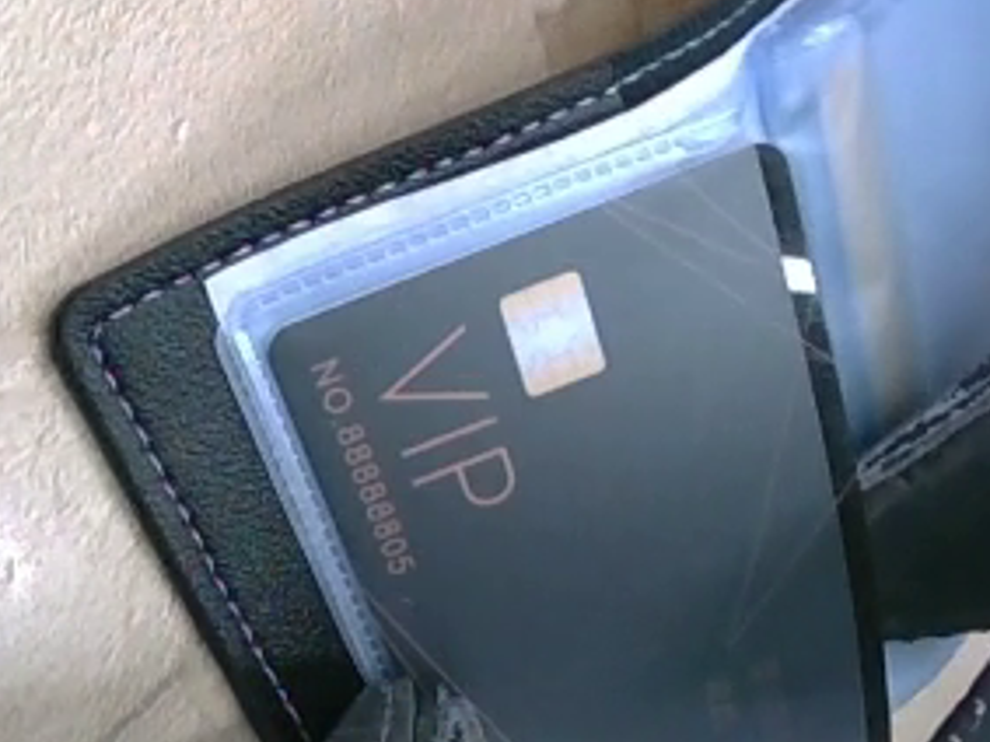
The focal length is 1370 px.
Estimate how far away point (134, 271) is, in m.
0.121
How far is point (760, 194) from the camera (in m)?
0.138
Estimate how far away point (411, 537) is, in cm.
13.7
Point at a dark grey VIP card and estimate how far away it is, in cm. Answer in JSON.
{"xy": [578, 435], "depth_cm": 13.9}
